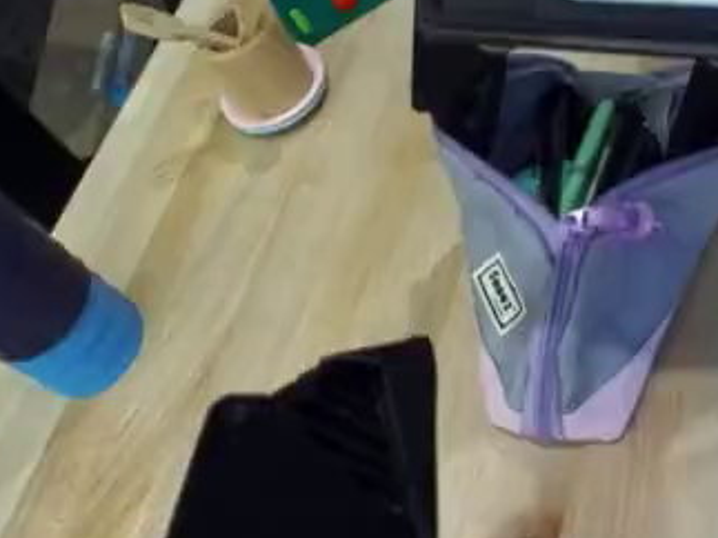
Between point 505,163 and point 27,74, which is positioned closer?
point 505,163

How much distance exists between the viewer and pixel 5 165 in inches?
61.02

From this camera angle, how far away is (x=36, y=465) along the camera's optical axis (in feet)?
1.68

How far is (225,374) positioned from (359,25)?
28.7cm

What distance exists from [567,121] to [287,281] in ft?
0.65

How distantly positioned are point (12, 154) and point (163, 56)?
99.7cm

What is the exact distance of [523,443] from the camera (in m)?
0.41

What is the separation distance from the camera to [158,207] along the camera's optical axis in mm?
591

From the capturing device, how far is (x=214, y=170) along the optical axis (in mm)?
592

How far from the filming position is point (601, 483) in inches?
15.25

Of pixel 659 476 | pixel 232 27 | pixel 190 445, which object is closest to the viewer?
pixel 659 476

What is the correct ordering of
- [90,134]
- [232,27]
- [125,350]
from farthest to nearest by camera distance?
[90,134] → [232,27] → [125,350]

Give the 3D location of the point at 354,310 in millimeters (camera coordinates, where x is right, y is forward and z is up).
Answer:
(-2, 489, -25)

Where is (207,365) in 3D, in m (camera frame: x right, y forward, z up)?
(-0.092, 0.506, -0.060)

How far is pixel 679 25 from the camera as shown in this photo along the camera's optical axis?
19.6 cm

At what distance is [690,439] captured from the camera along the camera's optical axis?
38.3 centimetres

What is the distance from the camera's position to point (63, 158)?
164.5 cm

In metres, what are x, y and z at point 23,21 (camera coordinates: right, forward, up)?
(-0.926, 2.379, 0.687)

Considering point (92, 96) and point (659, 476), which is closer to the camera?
point (659, 476)

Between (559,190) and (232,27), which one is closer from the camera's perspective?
(559,190)

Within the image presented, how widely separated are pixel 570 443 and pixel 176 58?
17.68 inches

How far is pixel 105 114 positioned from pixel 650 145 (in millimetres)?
1645

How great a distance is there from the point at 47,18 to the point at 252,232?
205.8cm
